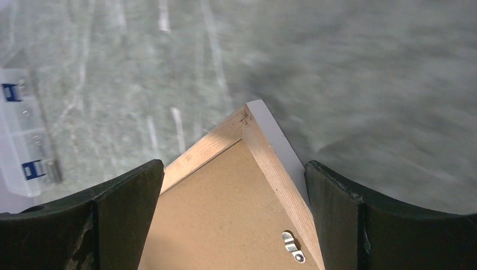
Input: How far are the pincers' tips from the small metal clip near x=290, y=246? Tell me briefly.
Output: My estimate: 2.7in.
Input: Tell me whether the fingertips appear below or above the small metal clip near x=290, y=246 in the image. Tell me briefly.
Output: In the image, the fingertips are above the small metal clip near x=290, y=246.
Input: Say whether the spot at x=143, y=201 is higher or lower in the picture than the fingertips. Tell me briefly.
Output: The spot at x=143, y=201 is lower in the picture.
